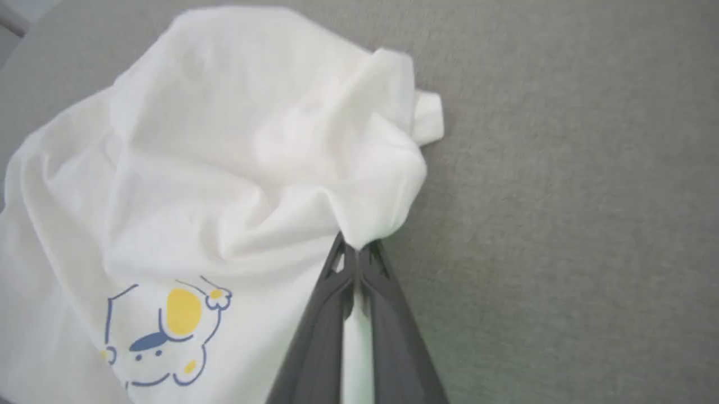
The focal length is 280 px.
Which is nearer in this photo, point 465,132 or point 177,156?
point 177,156

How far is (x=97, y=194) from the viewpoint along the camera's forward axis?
151 mm

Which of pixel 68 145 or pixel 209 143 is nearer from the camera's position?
pixel 209 143

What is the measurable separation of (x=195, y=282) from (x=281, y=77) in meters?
0.11

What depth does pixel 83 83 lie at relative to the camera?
0.24m

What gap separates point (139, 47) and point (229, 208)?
8.76 inches

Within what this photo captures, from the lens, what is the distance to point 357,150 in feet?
0.42

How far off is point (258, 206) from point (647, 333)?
0.18m

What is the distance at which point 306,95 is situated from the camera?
0.447 feet

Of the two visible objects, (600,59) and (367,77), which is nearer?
(367,77)

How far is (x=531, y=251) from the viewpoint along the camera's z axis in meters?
0.13

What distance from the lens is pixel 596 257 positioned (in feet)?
0.40

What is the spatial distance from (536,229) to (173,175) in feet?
0.57

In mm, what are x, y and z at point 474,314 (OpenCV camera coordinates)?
(53, 51, 125)

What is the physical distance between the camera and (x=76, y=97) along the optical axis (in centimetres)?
23.2

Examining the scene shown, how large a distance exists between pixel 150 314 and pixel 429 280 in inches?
5.32

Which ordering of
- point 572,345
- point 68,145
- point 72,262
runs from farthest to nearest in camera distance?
1. point 68,145
2. point 72,262
3. point 572,345

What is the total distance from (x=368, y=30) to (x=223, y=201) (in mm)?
155

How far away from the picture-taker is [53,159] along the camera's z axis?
0.16 meters

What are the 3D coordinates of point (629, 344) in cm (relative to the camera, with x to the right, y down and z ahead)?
(11.5, 6.0, 11.1)

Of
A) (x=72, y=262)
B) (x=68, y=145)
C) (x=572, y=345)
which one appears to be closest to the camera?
(x=572, y=345)

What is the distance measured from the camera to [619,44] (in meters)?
0.16

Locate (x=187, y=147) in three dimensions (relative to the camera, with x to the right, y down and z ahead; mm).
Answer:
(-82, -26, 133)
